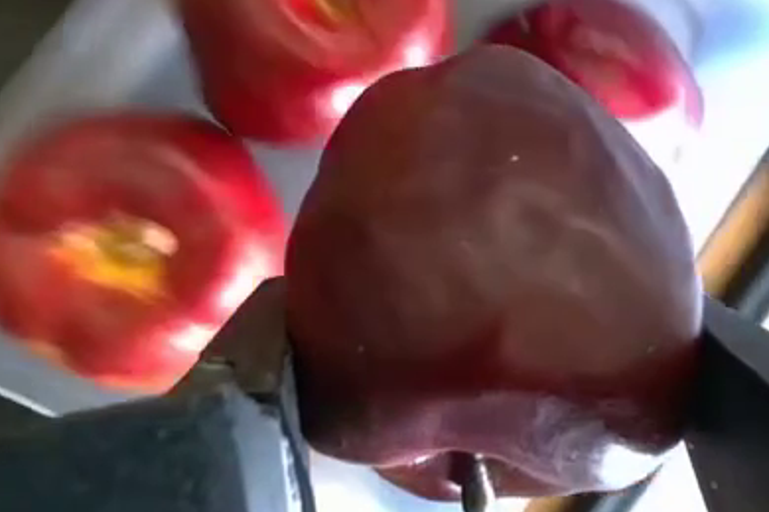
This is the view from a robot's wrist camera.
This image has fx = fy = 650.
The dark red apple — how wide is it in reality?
The breadth of the dark red apple is about 5 cm.
